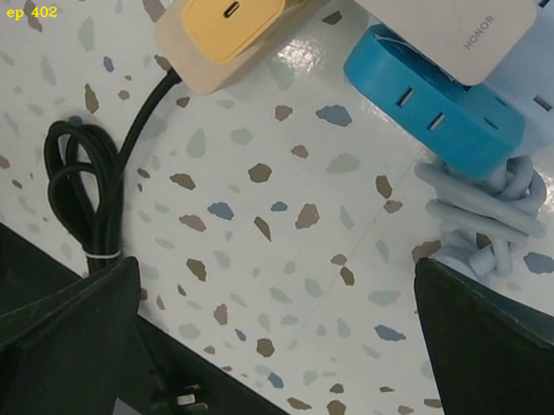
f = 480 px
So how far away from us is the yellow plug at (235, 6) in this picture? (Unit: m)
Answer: 0.180 metres.
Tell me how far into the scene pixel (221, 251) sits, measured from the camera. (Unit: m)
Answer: 0.331 metres.
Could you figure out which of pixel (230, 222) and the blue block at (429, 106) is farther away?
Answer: Pixel (230, 222).
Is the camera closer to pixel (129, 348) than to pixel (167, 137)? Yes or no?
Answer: No.
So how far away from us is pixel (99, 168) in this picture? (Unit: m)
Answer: 0.324 metres.
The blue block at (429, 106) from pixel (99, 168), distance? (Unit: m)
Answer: 0.242 metres.
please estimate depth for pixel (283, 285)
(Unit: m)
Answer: 0.323 metres.
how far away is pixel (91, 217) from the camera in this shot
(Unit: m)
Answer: 0.357 metres.
